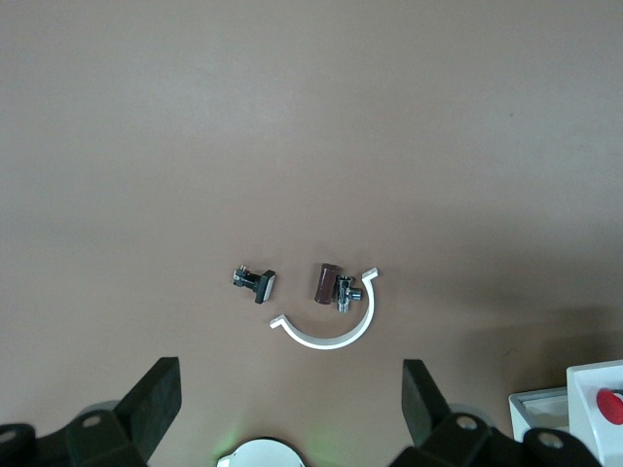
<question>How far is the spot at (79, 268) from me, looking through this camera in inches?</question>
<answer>25.4</answer>
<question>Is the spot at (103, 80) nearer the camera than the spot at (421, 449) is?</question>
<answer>No.</answer>
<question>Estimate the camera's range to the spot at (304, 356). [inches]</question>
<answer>25.8</answer>
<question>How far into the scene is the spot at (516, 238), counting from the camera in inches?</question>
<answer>23.1</answer>
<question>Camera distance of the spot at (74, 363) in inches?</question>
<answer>27.1</answer>
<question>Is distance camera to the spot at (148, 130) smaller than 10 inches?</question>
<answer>No.</answer>
